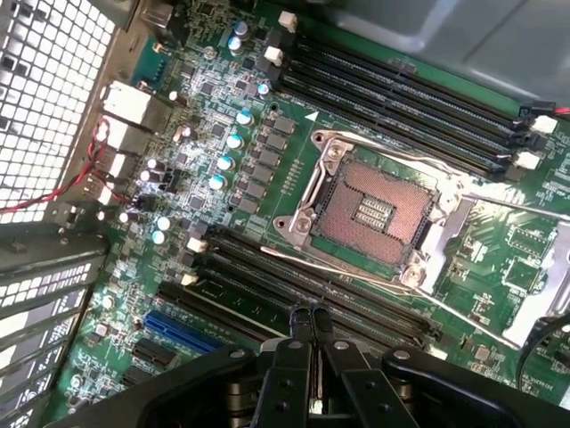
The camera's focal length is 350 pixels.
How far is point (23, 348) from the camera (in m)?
0.188
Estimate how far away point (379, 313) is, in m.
0.207
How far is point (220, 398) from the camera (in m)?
0.095
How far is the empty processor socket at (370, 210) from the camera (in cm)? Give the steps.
Actual span: about 5.8 cm
Endpoints: (327, 192), (420, 232)
Span in pixels = sqrt((420 - 327)^2 + (232 - 192)^2) = 101 px
Depth = focal length * actual span / span in pixels = 350 * 5.8 / 101 = 20.1 cm
